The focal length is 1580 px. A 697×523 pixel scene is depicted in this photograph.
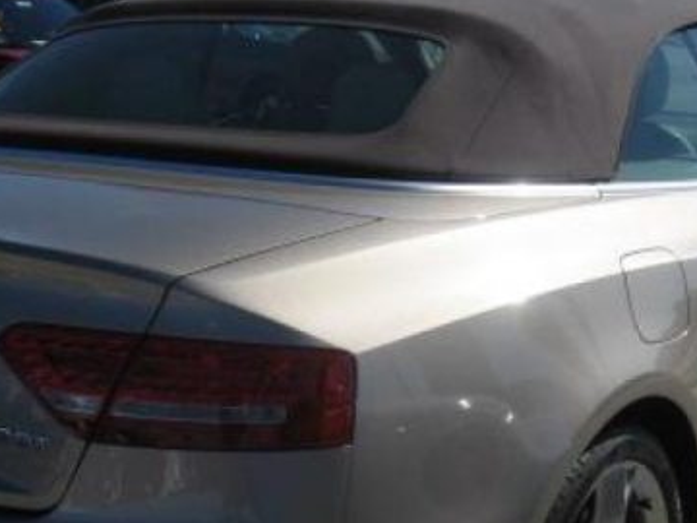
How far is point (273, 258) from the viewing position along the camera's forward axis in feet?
8.58

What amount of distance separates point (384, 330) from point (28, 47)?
11.7 m

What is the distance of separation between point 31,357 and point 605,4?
187cm

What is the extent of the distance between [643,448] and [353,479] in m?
0.90

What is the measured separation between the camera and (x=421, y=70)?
342cm

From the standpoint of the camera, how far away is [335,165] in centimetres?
320

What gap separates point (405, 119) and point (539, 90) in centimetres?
31

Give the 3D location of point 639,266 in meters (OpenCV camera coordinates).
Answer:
(0.58, 0.01, 3.17)

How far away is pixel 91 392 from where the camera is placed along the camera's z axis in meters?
2.46

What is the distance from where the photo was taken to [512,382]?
2729 millimetres

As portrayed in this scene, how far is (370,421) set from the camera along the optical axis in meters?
2.49

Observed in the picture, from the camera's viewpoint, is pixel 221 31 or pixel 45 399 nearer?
pixel 45 399

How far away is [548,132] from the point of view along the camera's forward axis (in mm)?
3327

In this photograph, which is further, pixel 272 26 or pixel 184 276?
pixel 272 26

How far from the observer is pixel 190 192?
3022 mm

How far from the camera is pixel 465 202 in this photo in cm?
306

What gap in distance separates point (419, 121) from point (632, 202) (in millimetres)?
488

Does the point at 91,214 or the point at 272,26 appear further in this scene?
the point at 272,26

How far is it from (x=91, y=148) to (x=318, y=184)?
61 cm

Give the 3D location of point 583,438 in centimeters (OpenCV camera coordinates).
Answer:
(43, 32, 286)

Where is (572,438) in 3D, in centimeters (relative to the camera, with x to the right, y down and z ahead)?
(40, 32, 283)
